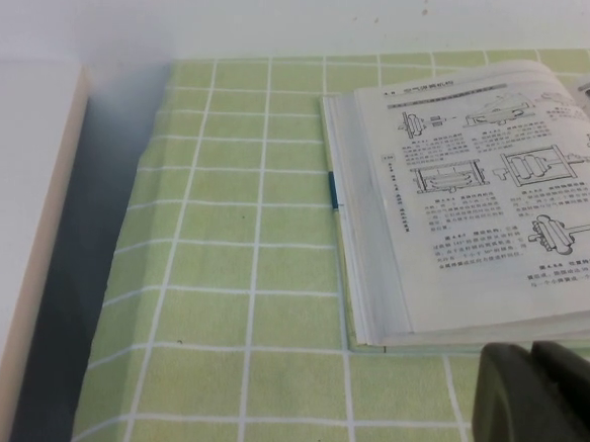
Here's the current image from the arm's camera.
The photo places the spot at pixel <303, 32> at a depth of 59.0 cm.
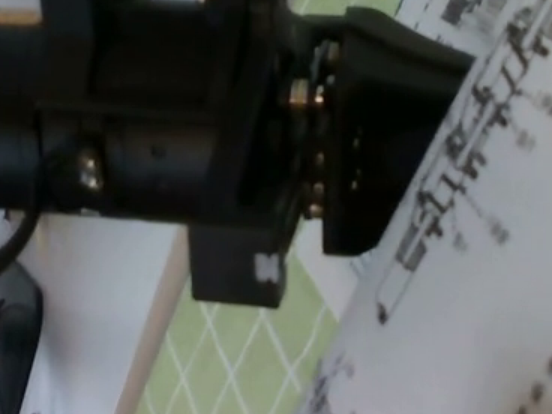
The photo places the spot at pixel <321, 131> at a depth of 21.4 cm.
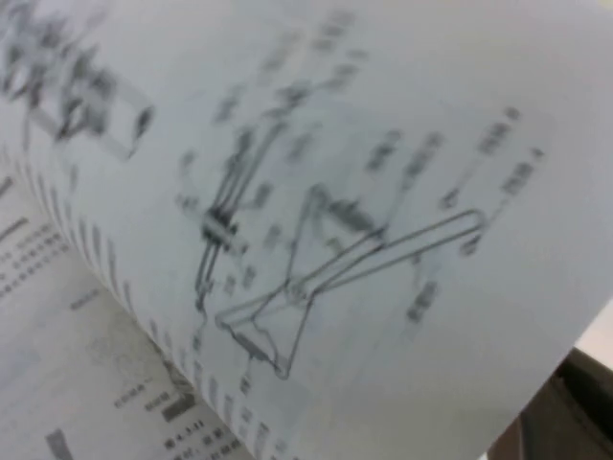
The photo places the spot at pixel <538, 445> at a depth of 7.6 cm.
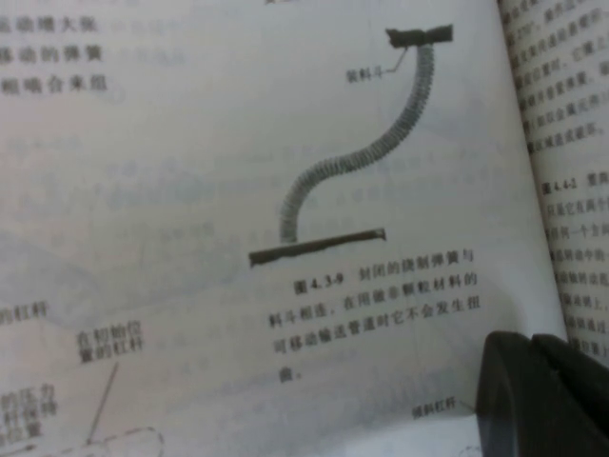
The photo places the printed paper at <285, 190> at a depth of 10.5 cm.
